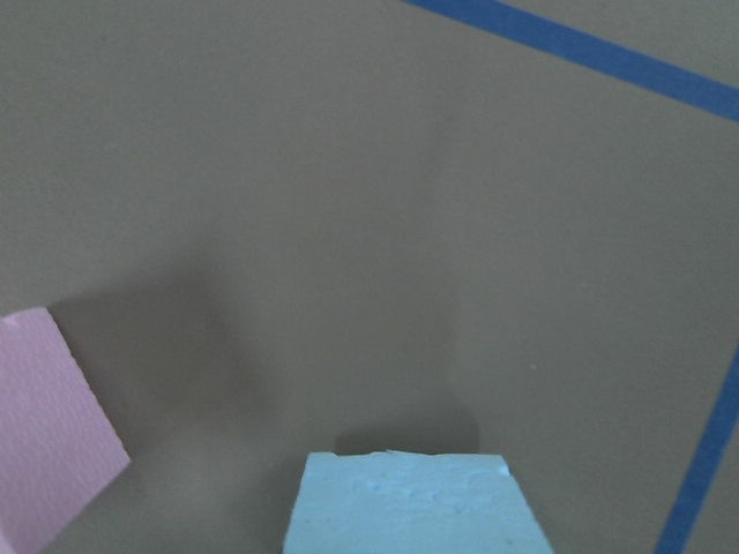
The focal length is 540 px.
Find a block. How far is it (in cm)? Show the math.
Position in the image: (378, 502)
Opposite edges: (296, 502), (525, 502)
Size in the image = 525 - 296 = 229 px
Real size ~ 6.0 cm
Depth = focal length * real size / size in the image = 540 * 6.0 / 229 = 14.1 cm
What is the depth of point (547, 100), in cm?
17.3
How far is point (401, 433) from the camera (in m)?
0.18
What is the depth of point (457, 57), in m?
0.17
